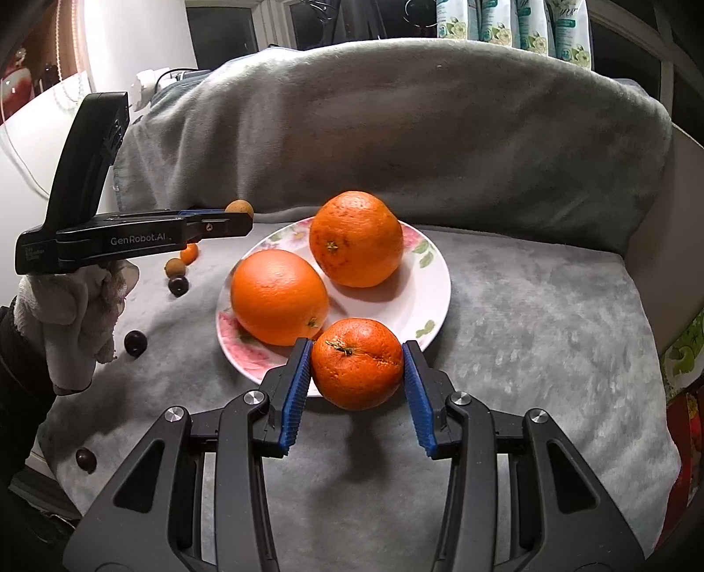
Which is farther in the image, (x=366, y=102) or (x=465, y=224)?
(x=465, y=224)

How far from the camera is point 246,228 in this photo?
19.0 centimetres

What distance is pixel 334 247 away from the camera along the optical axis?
18.7cm

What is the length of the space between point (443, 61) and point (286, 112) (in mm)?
153

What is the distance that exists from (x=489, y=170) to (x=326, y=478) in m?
0.28

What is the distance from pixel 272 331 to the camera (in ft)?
0.52

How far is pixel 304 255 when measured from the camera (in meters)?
0.25

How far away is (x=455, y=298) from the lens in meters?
0.20

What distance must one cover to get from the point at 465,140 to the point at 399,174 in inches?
3.01

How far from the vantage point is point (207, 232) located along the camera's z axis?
16.3 centimetres

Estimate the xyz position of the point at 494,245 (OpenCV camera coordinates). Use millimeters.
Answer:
(139, -32, 242)

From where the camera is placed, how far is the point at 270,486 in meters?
0.12

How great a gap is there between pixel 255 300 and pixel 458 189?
211 mm

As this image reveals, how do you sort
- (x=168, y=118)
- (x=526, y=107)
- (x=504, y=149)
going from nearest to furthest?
(x=526, y=107) < (x=504, y=149) < (x=168, y=118)

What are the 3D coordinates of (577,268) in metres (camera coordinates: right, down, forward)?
(0.220, -0.009, 0.200)

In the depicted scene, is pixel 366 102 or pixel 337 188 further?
pixel 337 188

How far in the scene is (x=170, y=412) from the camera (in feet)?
0.20
